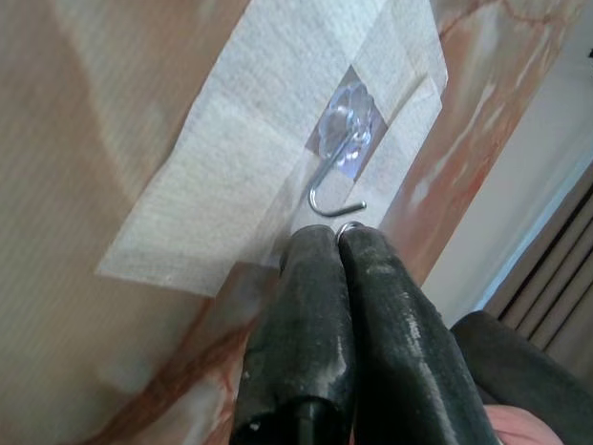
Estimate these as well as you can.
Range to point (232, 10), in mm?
I'd estimate 64 millimetres.

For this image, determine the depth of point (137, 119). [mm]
Estimated at 61 millimetres.

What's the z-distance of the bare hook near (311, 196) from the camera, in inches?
4.1 inches from the camera.

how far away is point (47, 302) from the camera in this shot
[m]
Point (47, 302) sits about 0.063 metres away.

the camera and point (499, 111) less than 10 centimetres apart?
No

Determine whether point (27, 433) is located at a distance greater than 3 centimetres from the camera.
Yes

